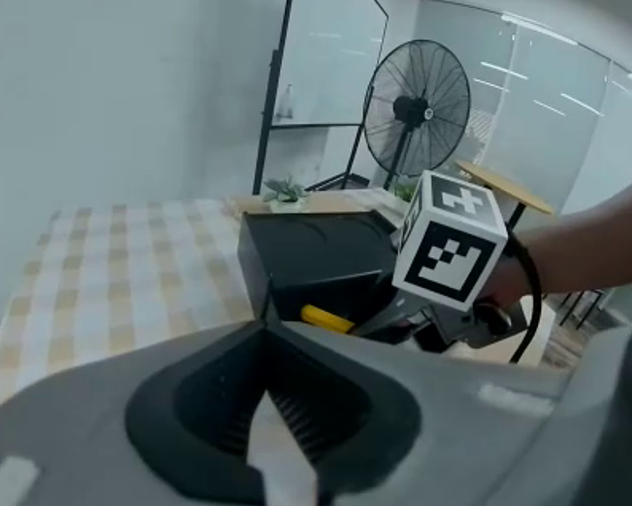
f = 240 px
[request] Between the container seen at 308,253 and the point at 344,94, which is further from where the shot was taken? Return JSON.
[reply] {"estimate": "point at 344,94"}
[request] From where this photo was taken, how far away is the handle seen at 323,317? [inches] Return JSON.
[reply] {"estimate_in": 10.7}
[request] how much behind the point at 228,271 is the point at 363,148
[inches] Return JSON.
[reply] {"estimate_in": 90.8}
